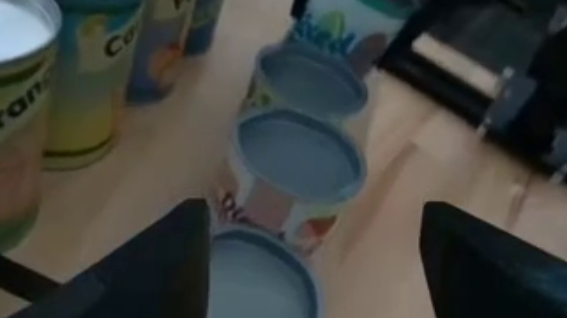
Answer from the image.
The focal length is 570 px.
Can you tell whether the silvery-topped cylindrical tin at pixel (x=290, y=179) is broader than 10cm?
No

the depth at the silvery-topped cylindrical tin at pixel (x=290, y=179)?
Around 0.249m.

